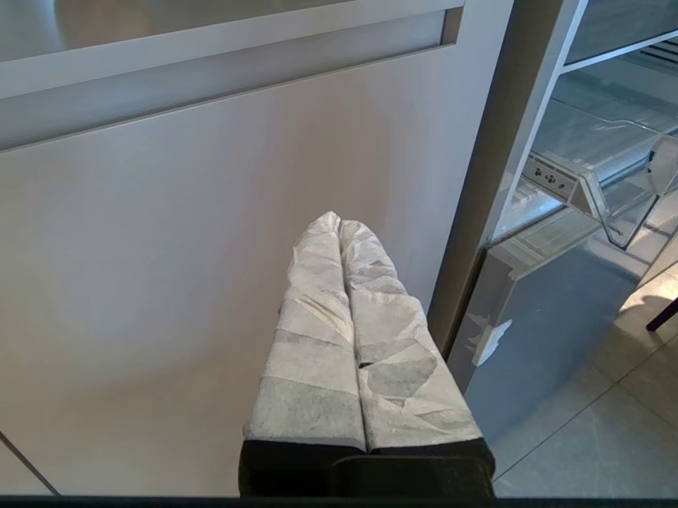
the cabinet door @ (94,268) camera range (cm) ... 31.4
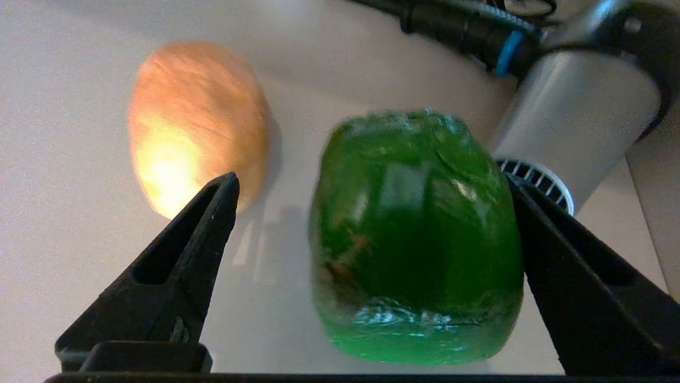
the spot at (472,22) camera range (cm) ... 24.0
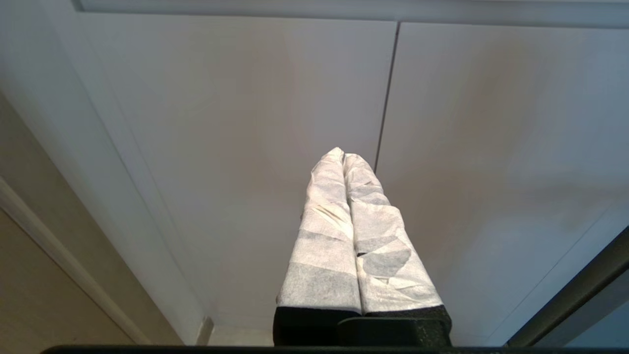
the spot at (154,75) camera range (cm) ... 48.4
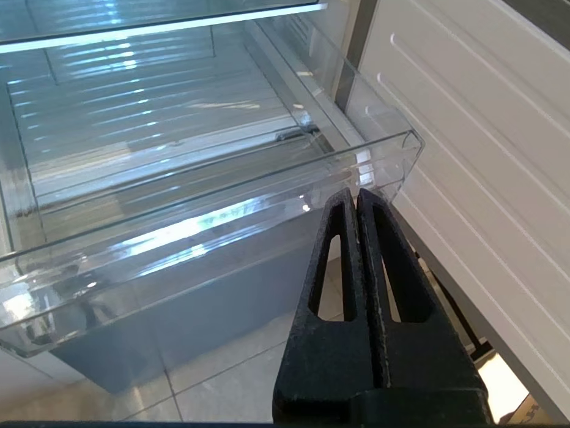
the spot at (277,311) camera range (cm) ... 119.9
